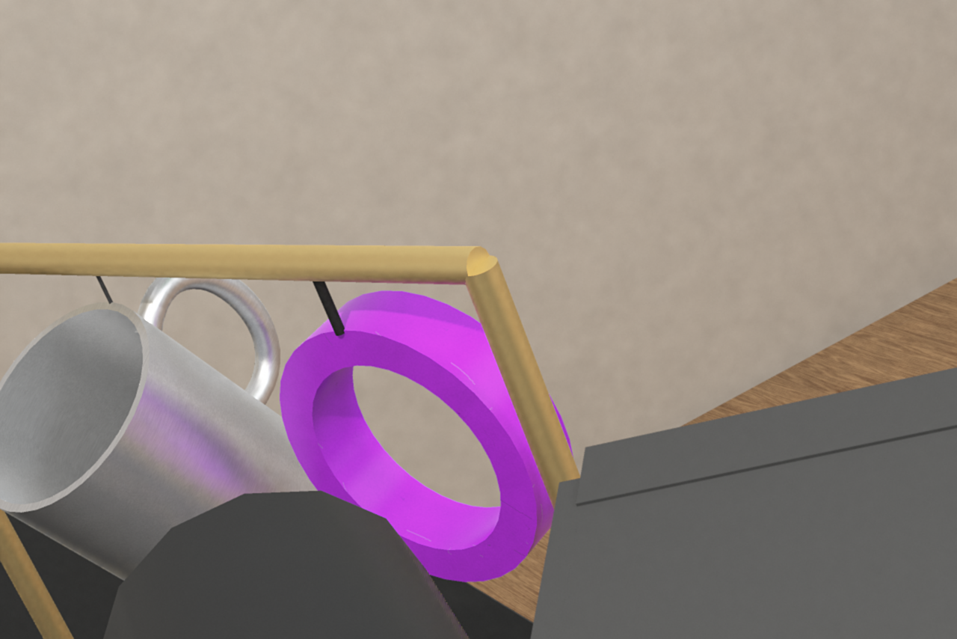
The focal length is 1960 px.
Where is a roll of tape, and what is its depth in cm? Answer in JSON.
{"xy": [372, 476], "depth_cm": 69.3}
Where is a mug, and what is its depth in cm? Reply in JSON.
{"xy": [163, 438], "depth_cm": 67.2}
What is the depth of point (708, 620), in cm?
24.9
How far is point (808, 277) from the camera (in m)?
3.039
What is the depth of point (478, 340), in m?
0.628
